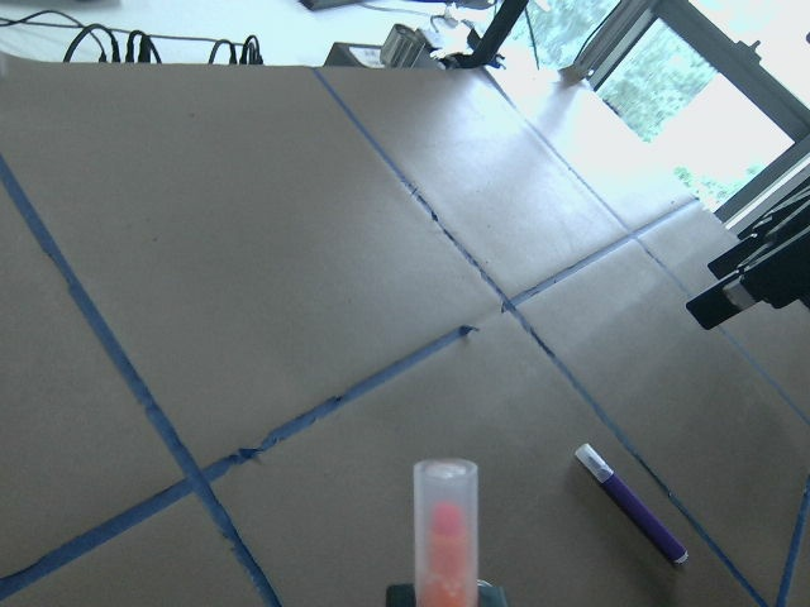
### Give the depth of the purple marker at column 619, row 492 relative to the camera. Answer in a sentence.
Its depth is about 59.7 cm.

